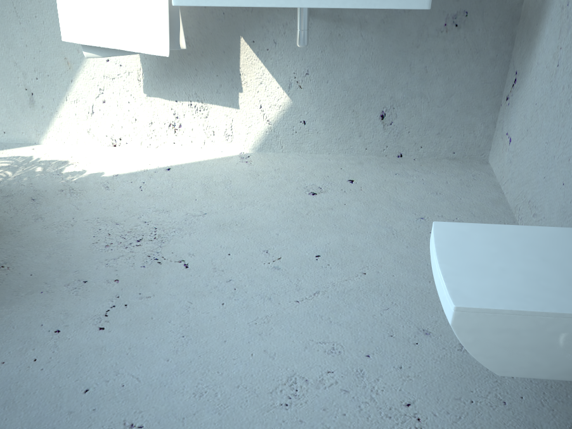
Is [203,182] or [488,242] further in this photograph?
[203,182]

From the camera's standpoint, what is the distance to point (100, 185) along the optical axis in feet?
7.22

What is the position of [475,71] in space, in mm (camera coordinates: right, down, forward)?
(734, -554, 2199)

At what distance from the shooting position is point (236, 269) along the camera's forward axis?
175 centimetres

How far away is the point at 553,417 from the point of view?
4.23 ft

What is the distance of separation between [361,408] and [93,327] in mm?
751

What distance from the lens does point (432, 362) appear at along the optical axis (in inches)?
56.2

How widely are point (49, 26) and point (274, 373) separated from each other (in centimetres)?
169

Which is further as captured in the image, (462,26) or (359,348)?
(462,26)

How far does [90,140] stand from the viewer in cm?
250

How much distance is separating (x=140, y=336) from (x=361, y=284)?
0.66m

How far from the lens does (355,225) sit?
1.97m

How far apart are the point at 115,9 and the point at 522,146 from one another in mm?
1506

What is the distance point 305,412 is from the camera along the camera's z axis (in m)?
1.30

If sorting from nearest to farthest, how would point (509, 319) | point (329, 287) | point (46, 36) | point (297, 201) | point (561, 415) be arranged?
point (509, 319)
point (561, 415)
point (329, 287)
point (297, 201)
point (46, 36)

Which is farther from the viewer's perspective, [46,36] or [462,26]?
[46,36]

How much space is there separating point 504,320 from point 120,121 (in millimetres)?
1897

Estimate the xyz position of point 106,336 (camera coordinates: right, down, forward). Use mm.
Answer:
(-484, 330, 1500)

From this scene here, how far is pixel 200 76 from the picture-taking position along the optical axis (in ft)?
7.55

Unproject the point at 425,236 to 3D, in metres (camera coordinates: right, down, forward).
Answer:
(0.47, 0.08, 1.91)

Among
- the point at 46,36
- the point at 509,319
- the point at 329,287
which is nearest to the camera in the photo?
the point at 509,319

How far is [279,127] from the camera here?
239 centimetres

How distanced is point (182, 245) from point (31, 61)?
113 cm
